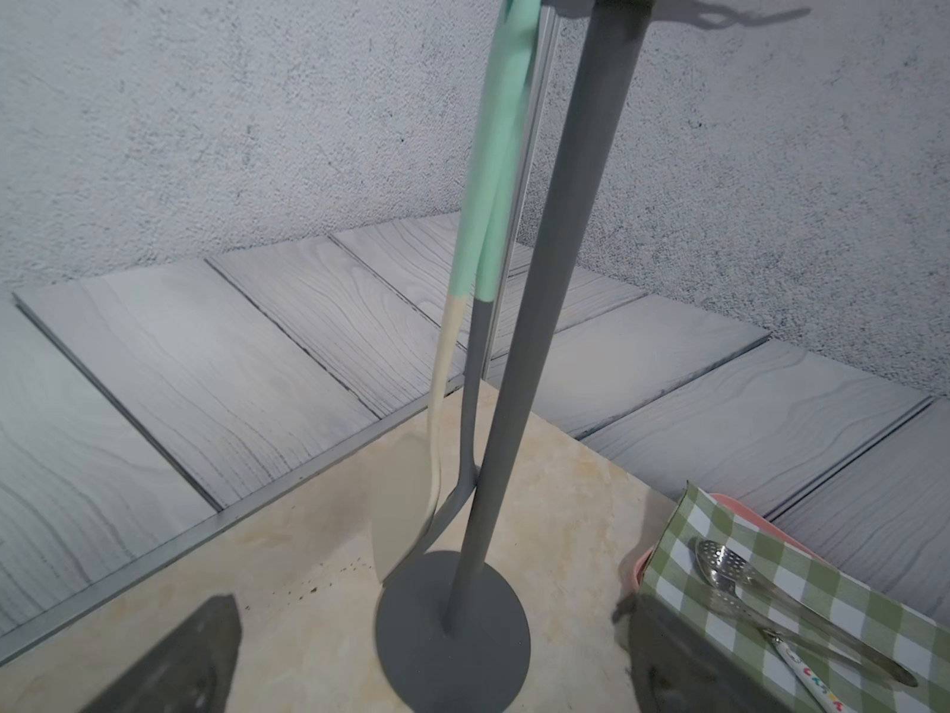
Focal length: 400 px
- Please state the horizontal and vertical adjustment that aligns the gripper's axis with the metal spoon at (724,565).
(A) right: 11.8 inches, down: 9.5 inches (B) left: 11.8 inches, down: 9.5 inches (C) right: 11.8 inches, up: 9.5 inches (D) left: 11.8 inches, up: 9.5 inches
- (A)
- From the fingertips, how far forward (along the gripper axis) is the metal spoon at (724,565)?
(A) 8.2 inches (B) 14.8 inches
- (A)
